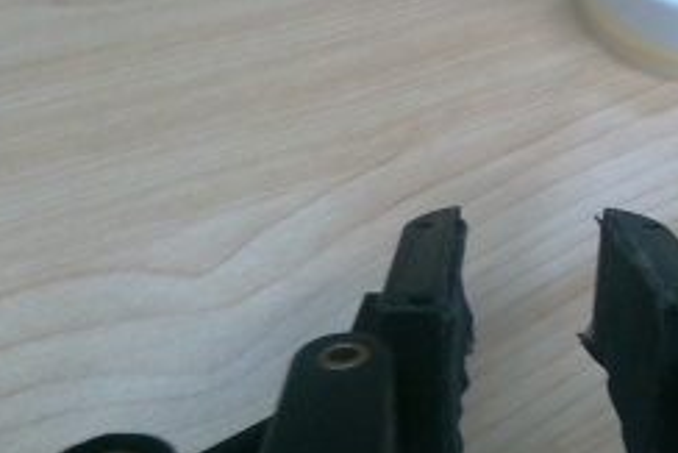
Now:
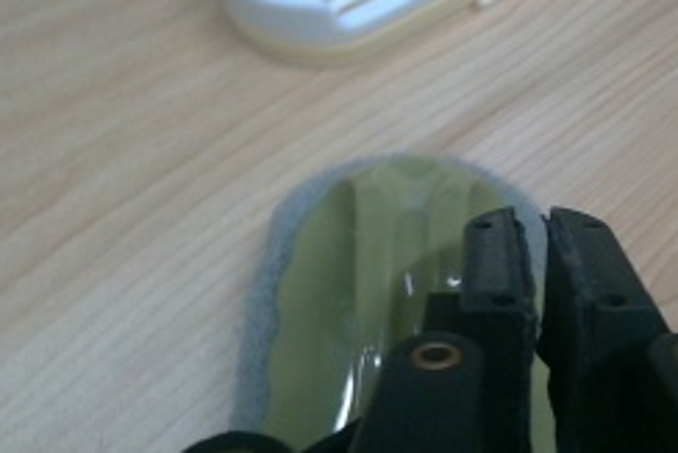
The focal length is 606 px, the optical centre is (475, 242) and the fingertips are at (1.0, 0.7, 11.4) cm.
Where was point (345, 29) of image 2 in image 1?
out of view
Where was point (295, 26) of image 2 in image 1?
[665, 27]
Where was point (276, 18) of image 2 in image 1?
[652, 15]
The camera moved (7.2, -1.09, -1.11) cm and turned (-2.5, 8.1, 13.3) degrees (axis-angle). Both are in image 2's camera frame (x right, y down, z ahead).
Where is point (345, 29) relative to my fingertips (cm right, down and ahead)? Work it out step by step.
Match in image 1: out of view, so can't triangulate
Depth by eye: about 19.3 cm
Right of the camera = (x - centre x) * depth / focal length = (345 - 475) * 19.3 / 606 = -4.1 cm
Down from the camera = (y - centre y) * depth / focal length = (29 - 242) * 19.3 / 606 = -6.8 cm
Offset = (right, down, depth) - fingertips = (-4.1, -6.8, 19.3) - (1.0, 0.7, 11.4) = (-5.1, -7.5, 7.9) cm
Would the fingertips close on that exact spot? no
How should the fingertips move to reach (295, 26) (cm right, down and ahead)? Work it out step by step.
Match in image 1: (665, 27)
Lens distortion: small
Corrected for the turn = (665, 27) rotated by (2.5, -8.1, -13.3) degrees = (521, -25)
Parallax in x = 521 - 295 = 226 px
Pixels from centre = 521 - 475 = 46 px
Depth = (focal length * move right - pixels from centre * move ahead) / parallax = (606 * 7.2 - 46 * (-1.11)) / 226 = (4363.2 - (-51.06)) / 226 = 4414.26 / 226 = 19.5 cm
Right of the camera = (x - centre x) * depth / focal length = (295 - 475) * 19.5 / 606 = -5.8 cm
Down from the camera = (y - centre y) * depth / focal length = (26 - 242) * 19.5 / 606 = -7.0 cm
Offset = (right, down, depth) - fingertips = (-5.8, -7.0, 19.5) - (1.0, 0.7, 11.4) = (-6.8, -7.7, 8.1) cm
Would the fingertips close on that exact spot? no
